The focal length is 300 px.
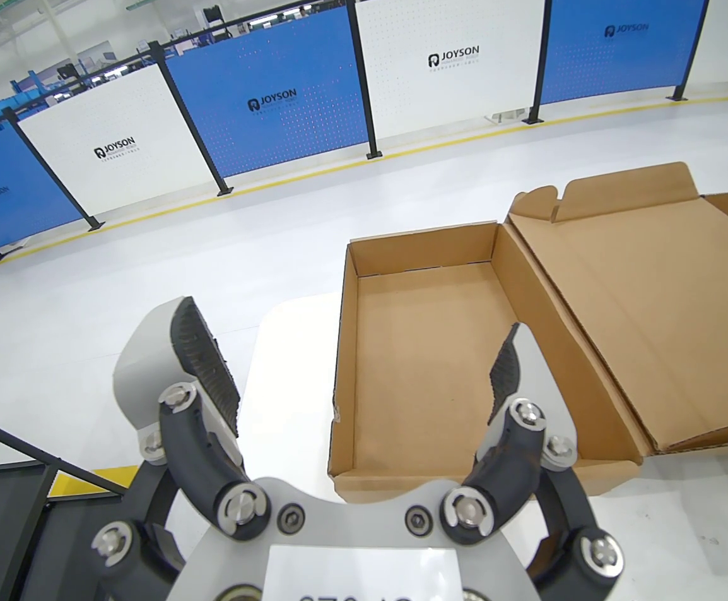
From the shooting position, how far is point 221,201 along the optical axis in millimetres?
2452

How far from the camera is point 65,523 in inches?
30.05

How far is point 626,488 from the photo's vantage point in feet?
0.771

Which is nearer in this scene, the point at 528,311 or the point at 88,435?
the point at 528,311

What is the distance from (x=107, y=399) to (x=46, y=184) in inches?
97.31

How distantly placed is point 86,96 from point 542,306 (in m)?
3.200

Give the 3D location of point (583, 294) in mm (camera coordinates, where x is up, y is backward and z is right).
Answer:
(6, -308, 224)

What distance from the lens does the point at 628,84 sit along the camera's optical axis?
7.855 ft

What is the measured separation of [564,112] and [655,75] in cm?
77.3

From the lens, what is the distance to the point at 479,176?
2.038m

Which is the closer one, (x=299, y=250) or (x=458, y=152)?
(x=299, y=250)

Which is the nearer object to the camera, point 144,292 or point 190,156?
point 144,292

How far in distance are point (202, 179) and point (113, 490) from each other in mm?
2474

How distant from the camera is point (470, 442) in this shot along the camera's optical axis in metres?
0.280

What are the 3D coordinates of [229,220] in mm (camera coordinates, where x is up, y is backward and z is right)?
(601, -2207, -1000)

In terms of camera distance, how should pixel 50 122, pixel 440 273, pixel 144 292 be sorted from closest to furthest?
pixel 440 273 → pixel 144 292 → pixel 50 122

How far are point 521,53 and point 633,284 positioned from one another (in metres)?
2.799

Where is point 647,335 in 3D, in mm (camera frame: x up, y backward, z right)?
(-32, -275, 264)

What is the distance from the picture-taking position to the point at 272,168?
2.676 metres

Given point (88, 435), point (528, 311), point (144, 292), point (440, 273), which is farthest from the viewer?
point (144, 292)

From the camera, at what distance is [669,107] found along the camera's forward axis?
244.5 centimetres

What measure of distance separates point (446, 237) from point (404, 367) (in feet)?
0.644

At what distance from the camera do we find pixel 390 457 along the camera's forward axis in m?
0.280
